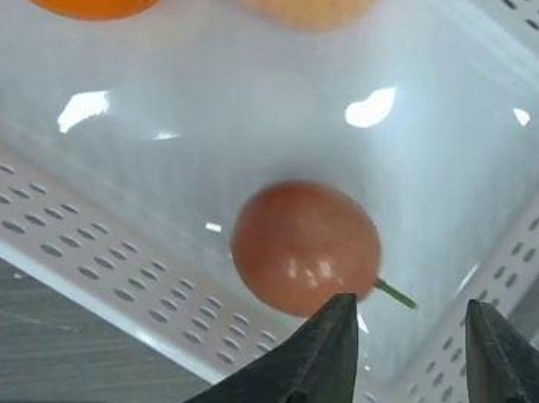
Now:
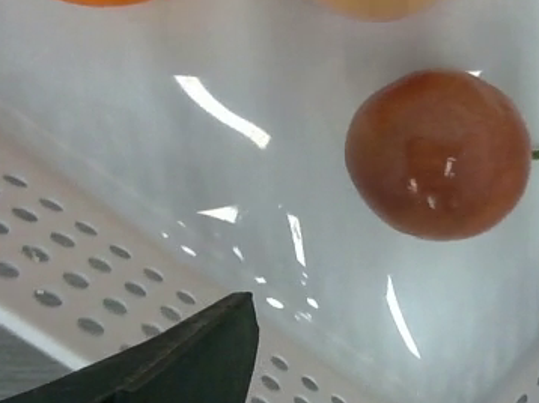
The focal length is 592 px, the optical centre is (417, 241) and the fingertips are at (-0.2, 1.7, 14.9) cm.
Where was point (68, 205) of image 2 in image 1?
[50, 189]
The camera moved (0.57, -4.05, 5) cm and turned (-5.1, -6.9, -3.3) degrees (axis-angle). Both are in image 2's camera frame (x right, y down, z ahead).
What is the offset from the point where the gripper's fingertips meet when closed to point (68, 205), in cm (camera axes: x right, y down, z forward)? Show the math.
In image 1: (50, 189)
Lens distortion: small
Without the rotation = (50, 189) rotated by (5.1, 6.9, 3.3) degrees = (143, 122)
Shift in y = 122 − 205 = -83 px
Pixels from centre = 122 − 241 = -119 px
Depth = (focal length × move down − pixels from centre × move ahead) ÷ shift = (592 × (-4.05) − (-119) × 5) ÷ (-83) = (-2397.6 − (-595)) ÷ (-83) = -1802.6 ÷ (-83) = 21.7 cm
Right of the camera ≈ -13.0 cm
Down from the camera ≈ -1.3 cm
From the fingertips = (right, down, depth) − fingertips = (-13.0, -1.3, 21.7) − (-0.2, 1.7, 14.9) = (-12.8, -3.0, 6.8) cm
Between the fingers? no
